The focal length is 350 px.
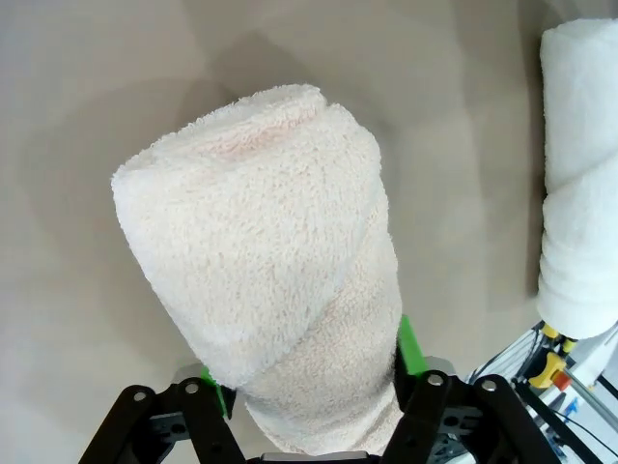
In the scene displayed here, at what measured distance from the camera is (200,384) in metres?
0.096

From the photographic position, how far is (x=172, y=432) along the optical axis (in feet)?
0.300

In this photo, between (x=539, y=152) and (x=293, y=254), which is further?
(x=539, y=152)

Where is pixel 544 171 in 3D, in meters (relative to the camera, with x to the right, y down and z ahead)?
(0.155, -0.044, 0.192)

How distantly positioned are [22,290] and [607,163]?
0.294 metres

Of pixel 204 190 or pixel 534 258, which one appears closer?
pixel 204 190

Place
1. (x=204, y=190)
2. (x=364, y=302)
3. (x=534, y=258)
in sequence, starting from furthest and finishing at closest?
(x=534, y=258), (x=364, y=302), (x=204, y=190)

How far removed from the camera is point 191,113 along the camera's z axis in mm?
119

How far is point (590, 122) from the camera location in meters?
0.130

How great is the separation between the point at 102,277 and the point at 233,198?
0.097 meters

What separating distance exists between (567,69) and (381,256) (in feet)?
0.485

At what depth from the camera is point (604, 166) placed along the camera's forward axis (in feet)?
0.440

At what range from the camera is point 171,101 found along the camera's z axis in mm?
115

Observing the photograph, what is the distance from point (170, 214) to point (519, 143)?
0.192 m

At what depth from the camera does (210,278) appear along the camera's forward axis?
0.076 metres

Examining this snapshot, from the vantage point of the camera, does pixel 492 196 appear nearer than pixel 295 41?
No

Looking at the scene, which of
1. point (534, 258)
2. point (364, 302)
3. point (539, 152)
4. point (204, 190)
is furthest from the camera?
point (534, 258)

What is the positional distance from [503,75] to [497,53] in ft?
0.042

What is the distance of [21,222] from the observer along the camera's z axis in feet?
0.361

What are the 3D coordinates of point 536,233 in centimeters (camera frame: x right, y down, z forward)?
(16.2, -0.3, 21.4)

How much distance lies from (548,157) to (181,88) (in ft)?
0.660

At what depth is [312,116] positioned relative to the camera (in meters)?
0.079

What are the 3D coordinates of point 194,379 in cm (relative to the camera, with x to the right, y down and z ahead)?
(-3.5, 4.3, 9.8)
